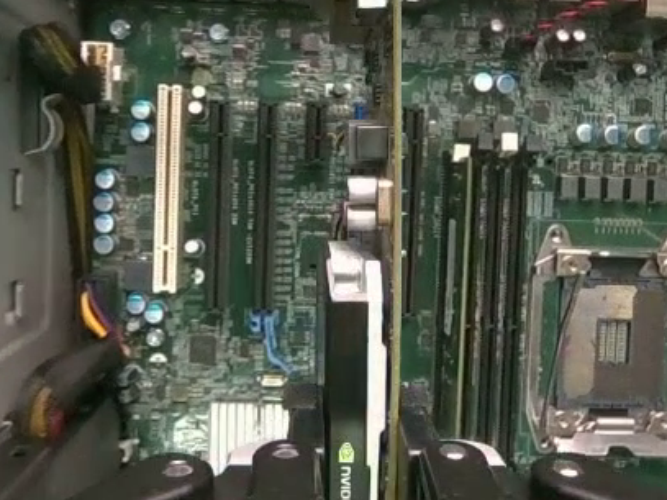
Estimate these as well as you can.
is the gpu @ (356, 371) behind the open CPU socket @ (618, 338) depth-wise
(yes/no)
No

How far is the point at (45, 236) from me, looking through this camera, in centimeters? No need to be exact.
Around 24 centimeters

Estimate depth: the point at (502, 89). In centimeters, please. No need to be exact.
Around 27 centimeters

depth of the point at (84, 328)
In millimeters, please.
Around 253 millimeters

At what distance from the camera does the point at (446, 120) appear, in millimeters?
Around 281 millimeters

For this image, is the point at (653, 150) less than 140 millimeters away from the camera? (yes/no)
No

